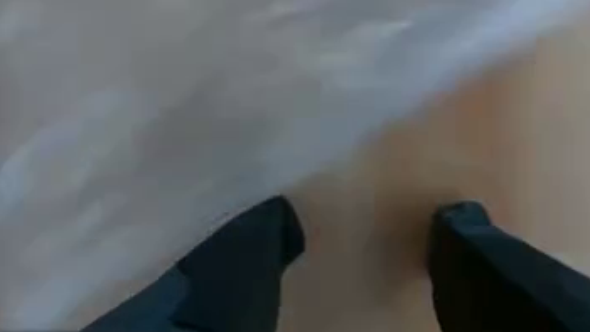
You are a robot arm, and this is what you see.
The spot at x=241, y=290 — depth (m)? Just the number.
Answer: 0.073
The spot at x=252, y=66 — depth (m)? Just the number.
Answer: 0.108
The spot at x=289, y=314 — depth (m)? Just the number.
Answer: 0.109
